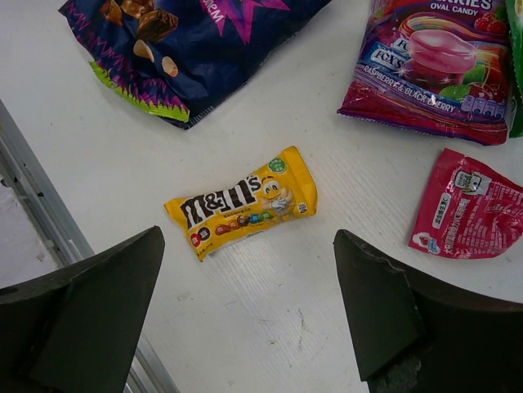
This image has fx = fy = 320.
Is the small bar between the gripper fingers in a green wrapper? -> No, its wrapper is yellow.
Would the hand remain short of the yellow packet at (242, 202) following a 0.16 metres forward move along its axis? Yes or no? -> No
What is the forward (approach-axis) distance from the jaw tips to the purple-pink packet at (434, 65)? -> I'd say 0.158 metres.
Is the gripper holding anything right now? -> No, the gripper's fingers are open and there is nothing held between them.
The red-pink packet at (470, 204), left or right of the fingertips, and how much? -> Roughly 0.179 metres to the right for the red-pink packet at (470, 204).
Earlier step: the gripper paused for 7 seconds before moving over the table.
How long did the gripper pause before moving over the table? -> 7 seconds
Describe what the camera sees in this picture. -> Several colourful snack and candy packets are spread over a pale, flat surface, with some cut off by the edges of the photo. Two dark gripper fingers reach in from the bottom, and a metallic strip runs along the left side.
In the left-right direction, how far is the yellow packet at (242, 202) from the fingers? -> Roughly 0.011 metres to the left for the yellow packet at (242, 202).
